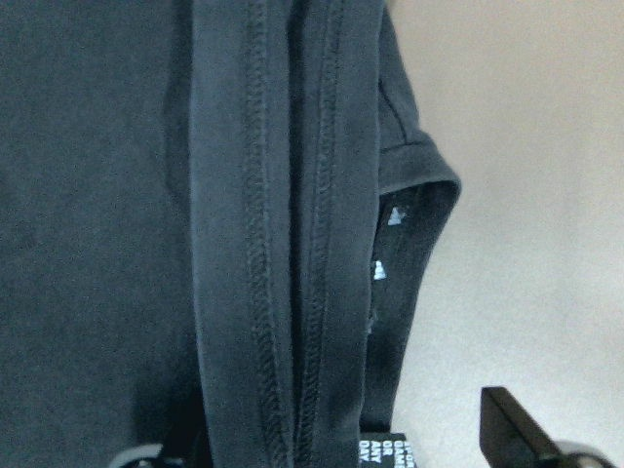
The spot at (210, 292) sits 12 cm from the camera.
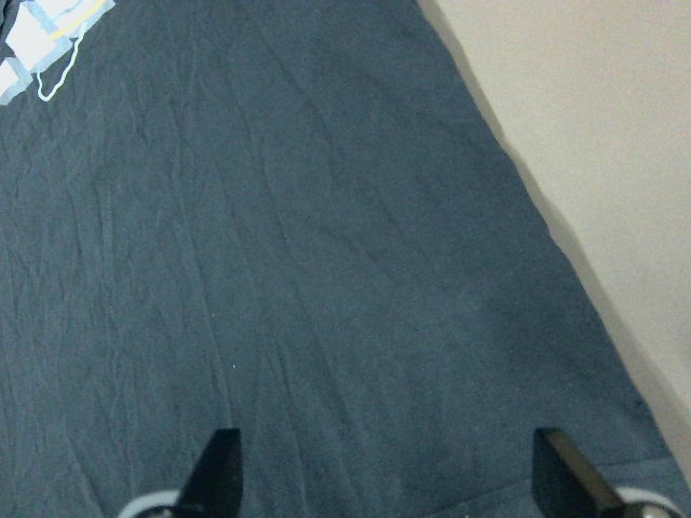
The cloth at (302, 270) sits 27 cm from the camera.
